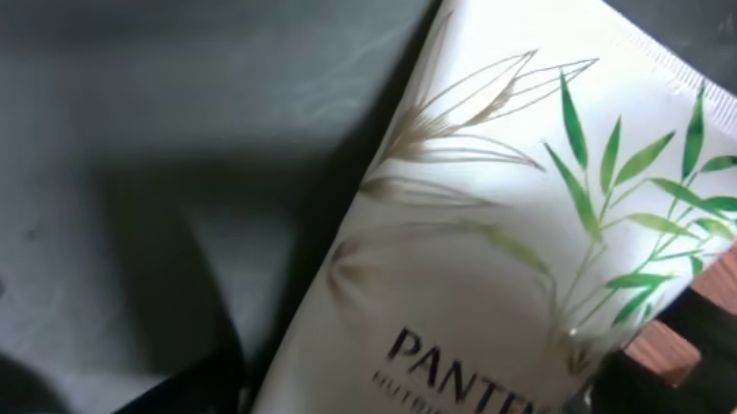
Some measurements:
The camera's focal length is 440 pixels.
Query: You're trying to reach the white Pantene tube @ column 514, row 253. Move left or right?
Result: right
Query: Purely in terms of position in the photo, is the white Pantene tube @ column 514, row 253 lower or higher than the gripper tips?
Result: higher
